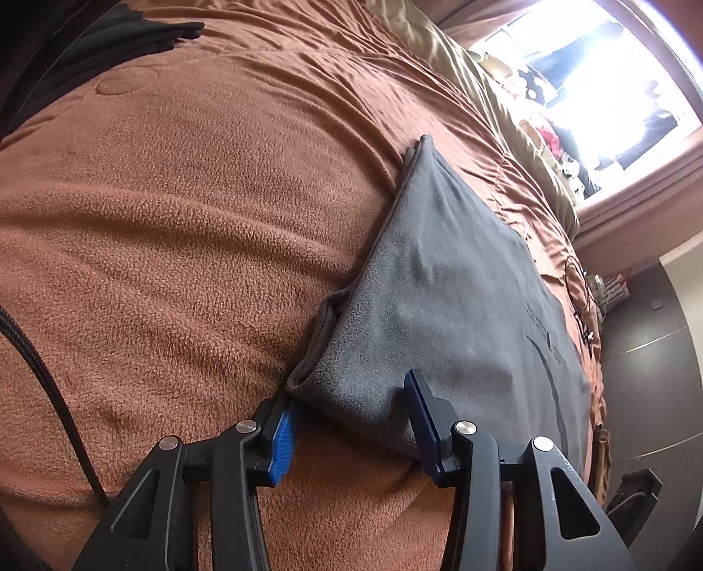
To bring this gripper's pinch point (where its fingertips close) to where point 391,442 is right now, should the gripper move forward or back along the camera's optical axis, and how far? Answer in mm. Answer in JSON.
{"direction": "back", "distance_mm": 24}

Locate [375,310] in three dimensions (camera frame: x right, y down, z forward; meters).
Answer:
(0.011, 0.003, 0.124)

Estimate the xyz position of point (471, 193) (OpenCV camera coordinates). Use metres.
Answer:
(0.152, -0.141, 0.298)

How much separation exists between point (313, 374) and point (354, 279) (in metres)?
0.064

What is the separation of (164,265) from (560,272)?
791 millimetres

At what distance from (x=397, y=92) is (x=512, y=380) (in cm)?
47.7

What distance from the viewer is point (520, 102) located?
39.97 inches

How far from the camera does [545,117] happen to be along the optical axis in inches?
40.77

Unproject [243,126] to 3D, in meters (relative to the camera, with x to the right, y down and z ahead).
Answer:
(-0.071, -0.117, 0.138)

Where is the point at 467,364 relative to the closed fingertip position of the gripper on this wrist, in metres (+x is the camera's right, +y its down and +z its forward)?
(0.070, 0.002, 0.020)

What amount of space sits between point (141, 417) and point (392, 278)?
0.130 m

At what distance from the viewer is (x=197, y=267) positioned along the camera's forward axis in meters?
0.099

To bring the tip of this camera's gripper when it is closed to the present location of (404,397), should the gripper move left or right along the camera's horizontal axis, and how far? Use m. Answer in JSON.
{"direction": "right", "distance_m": 0.024}

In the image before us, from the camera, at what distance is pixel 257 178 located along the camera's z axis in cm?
13.2

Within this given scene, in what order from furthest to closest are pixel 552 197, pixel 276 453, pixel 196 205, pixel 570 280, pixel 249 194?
pixel 552 197 > pixel 570 280 > pixel 249 194 > pixel 196 205 > pixel 276 453

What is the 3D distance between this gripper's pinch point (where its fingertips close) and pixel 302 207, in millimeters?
95

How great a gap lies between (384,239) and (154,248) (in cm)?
11.7

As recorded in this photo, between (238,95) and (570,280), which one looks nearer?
(238,95)

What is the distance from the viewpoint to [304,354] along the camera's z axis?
0.113m

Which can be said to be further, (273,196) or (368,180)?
(368,180)

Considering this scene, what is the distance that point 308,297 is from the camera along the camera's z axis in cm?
12.7

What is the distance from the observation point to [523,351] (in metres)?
0.218

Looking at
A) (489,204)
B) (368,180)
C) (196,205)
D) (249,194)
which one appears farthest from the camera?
(489,204)

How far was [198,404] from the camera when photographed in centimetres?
8.1

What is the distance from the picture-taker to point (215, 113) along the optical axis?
12.8 centimetres

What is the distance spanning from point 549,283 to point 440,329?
0.485 m

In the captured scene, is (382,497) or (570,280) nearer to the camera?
(382,497)
